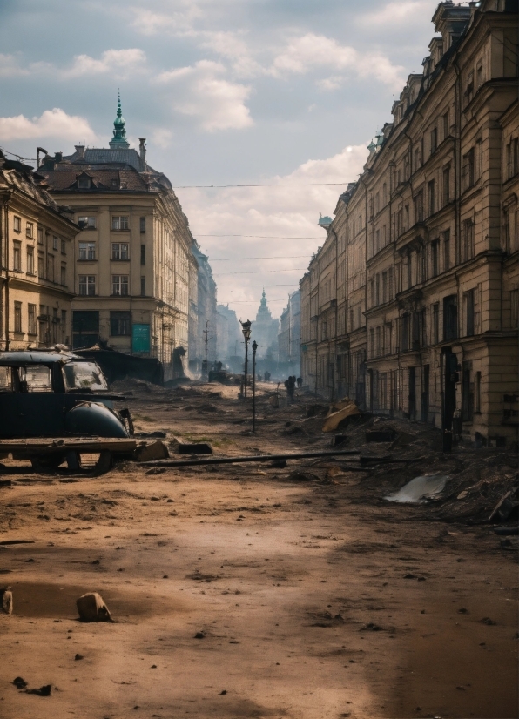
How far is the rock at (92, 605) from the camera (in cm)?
760.9
